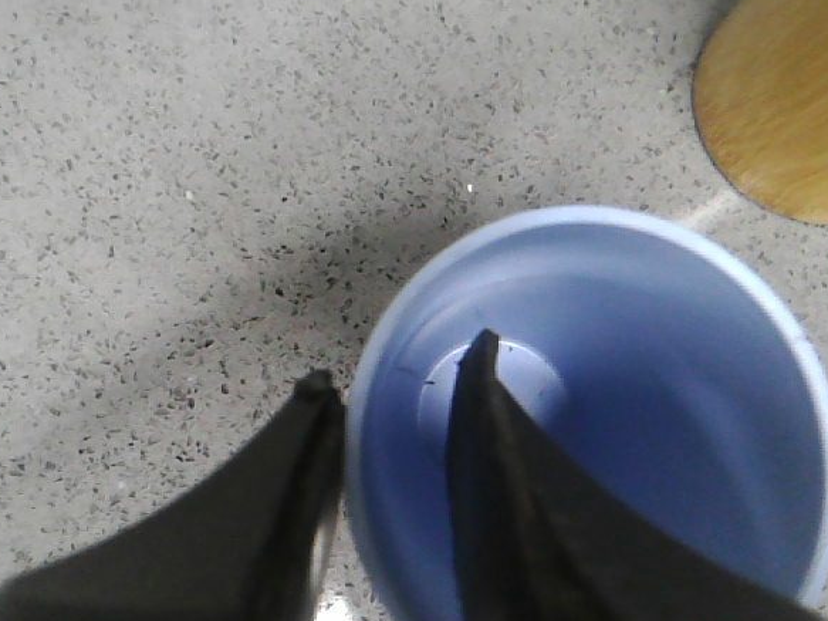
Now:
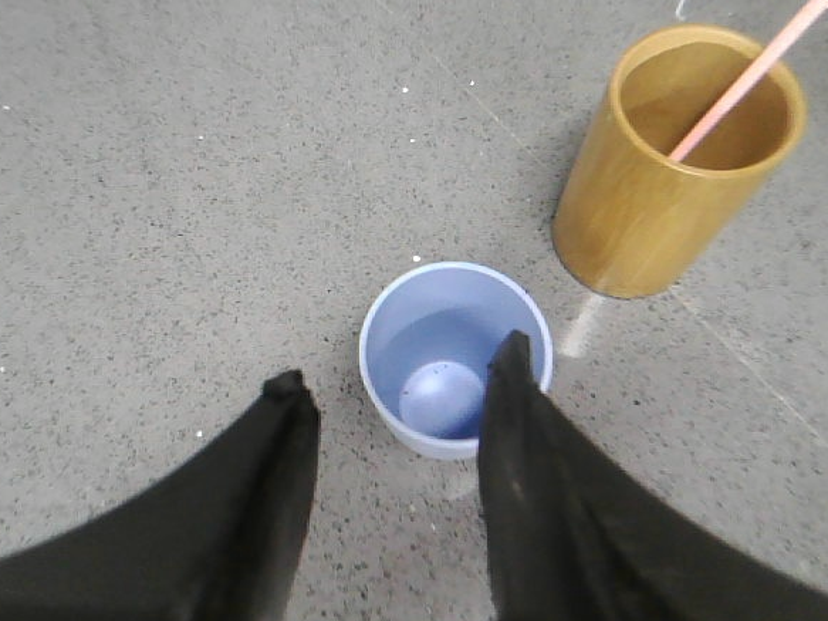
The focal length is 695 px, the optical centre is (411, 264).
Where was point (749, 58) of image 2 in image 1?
out of view
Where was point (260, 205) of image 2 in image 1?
[153, 27]
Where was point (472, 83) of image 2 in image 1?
out of view
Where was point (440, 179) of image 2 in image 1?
out of view
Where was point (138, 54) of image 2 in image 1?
out of view
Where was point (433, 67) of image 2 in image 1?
out of view
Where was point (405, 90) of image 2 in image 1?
out of view
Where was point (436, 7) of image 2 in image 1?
out of view
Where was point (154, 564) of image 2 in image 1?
on the gripper
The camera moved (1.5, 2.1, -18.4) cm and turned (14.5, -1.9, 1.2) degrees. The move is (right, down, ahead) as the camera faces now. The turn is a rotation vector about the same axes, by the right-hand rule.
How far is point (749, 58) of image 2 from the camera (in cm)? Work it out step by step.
Same point in image 1: out of view, so can't triangulate
Depth ≈ 30.9 cm
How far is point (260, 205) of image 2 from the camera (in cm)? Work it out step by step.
Same point in image 1: (153, 27)
Lens distortion: small
Corrected for the turn = (153, 27) rotated by (-14.5, 1.9, -1.2) degrees = (188, 218)
Disparity in x = 188 - 260 = -72 px
Pixels from centre = 188 - 411 = -223 px
Depth = (focal length · move right - pixels from centre · move ahead) / disparity = (695 · 1.5 - (-223) · (-18.4)) / (-72) = (1042.5 - 4103.2) / (-72) = -3060.7 / (-72) = 42.5 cm
